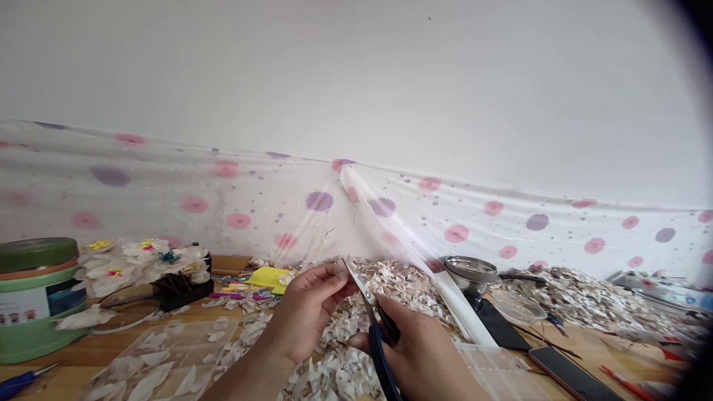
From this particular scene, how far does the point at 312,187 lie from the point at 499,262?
84.9 centimetres

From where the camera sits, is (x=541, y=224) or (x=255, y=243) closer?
(x=255, y=243)

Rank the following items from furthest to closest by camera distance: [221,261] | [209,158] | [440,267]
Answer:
[440,267] → [221,261] → [209,158]

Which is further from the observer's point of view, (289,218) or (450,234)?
(450,234)

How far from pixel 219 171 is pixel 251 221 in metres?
0.24

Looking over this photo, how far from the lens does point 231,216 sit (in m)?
0.60

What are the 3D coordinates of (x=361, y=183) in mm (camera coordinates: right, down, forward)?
(10, -83, 591)

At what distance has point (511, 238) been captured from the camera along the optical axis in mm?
704

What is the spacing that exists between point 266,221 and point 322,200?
0.722 ft

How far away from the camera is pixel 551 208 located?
2.248ft

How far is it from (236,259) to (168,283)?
8.67 inches

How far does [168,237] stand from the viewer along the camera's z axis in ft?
2.03

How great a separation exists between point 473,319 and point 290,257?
1.952 feet

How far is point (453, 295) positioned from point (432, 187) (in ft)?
1.48

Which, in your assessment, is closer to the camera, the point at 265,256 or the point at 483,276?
the point at 483,276

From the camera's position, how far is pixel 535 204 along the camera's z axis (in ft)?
2.24

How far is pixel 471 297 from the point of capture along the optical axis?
0.58m

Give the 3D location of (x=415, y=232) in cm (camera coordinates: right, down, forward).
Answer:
(21.4, 15.5, 65.5)

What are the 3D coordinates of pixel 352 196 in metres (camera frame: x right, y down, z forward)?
(-0.023, -0.025, 0.600)

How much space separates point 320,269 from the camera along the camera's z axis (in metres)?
0.23

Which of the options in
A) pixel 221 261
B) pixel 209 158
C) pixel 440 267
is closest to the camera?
pixel 209 158

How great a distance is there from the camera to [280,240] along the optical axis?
0.62m

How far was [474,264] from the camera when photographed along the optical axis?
0.64m
